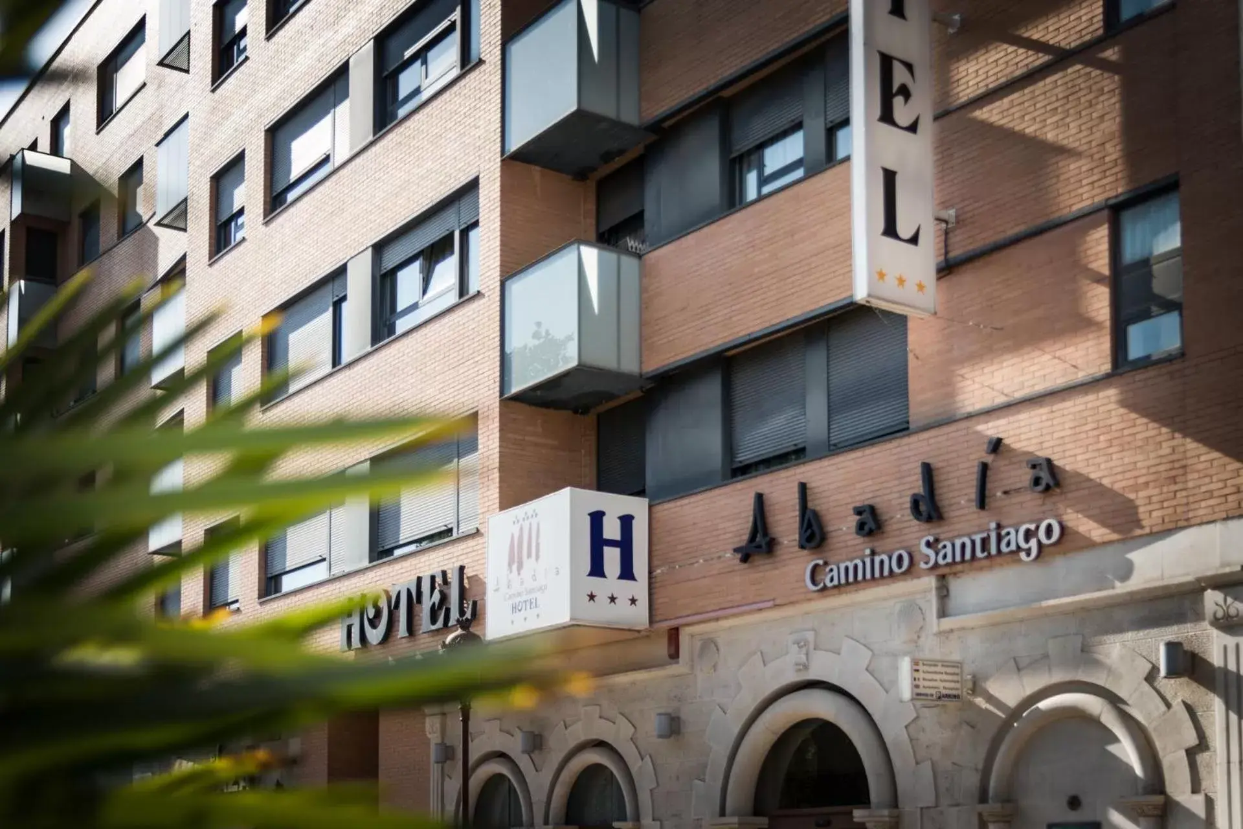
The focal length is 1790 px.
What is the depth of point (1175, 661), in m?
12.375
